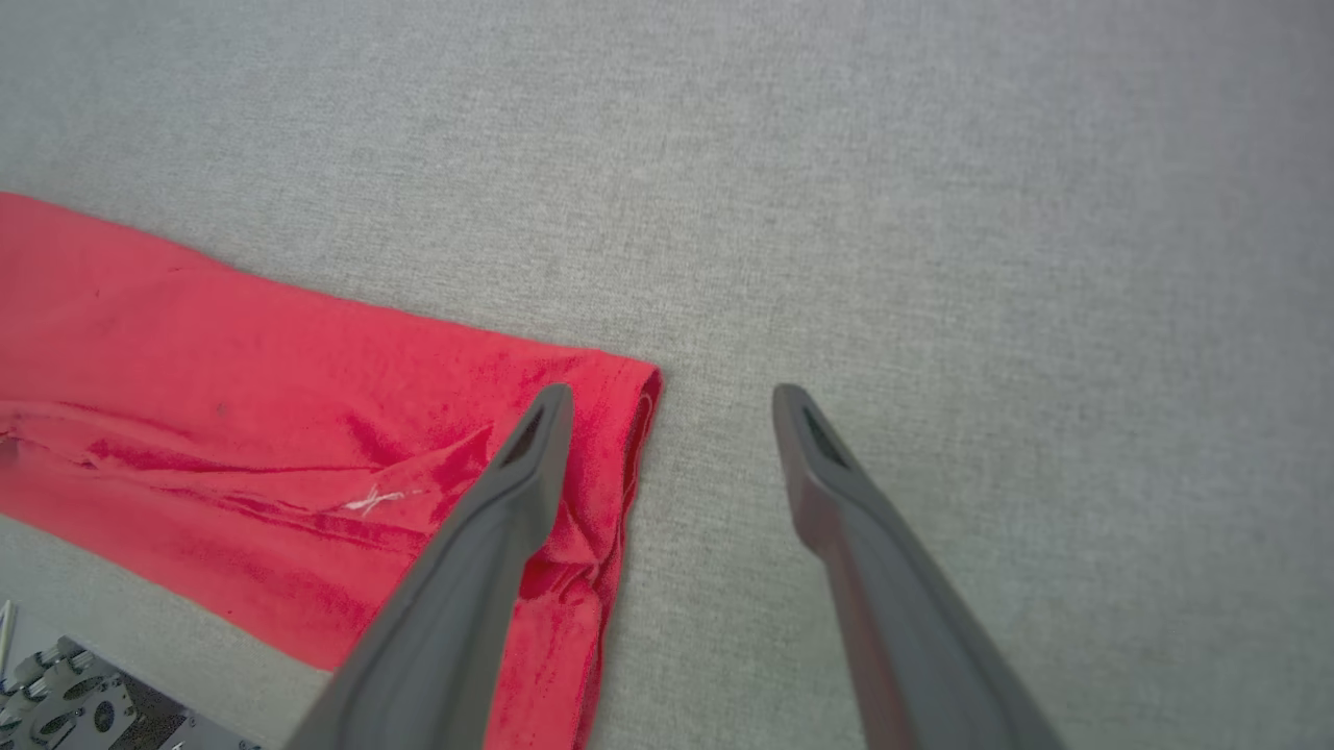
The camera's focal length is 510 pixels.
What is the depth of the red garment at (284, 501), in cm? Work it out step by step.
Actual size: about 12.6 cm
Edges: (250, 631), (338, 299)
Size in pixels = sqrt((338 - 250)^2 + (631 - 299)^2) = 343 px
Depth = focal length * actual size / size in pixels = 510 * 12.6 / 343 = 18.7 cm
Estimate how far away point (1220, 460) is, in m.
0.144
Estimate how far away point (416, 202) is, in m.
0.209
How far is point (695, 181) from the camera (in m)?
0.191
